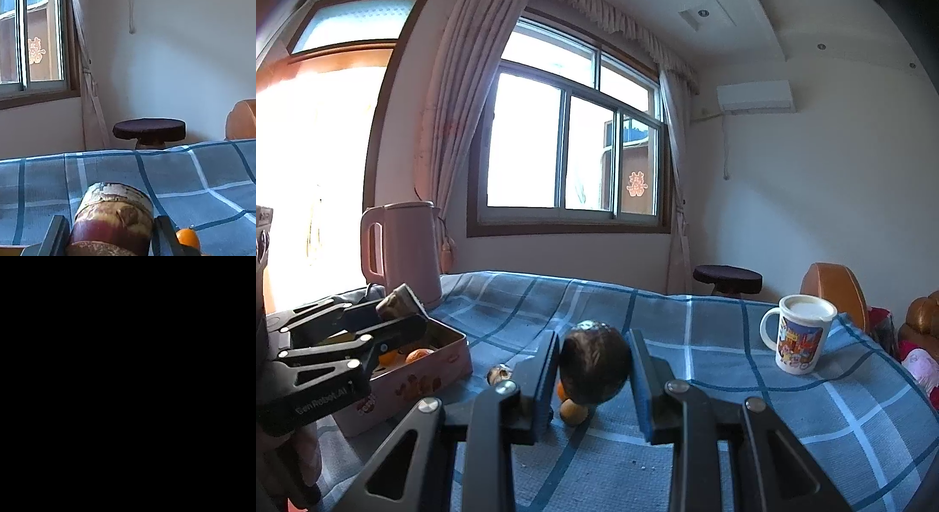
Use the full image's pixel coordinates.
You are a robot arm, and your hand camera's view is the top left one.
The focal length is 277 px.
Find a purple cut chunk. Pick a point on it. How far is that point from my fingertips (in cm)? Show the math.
Where the fingertips would meet: at (107, 224), depth ≈ 13.1 cm
Purple cut chunk: at (112, 228), depth ≈ 9.8 cm
Ahead = object depth − fingertip depth = 9.8 − 13.1 = -3.3 cm
Right of the fingertips ≈ 0.2 cm
Down from the fingertips ≈ -0.7 cm
Total distance = √(ahead² + right² + down²) = √((-3.3)² + 0.2² + (-0.7)²) = 3.4 cm
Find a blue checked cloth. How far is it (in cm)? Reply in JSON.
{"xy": [240, 215], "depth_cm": 34.2}
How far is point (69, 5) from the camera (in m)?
2.268
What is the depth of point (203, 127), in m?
2.520
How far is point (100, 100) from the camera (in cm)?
280.3
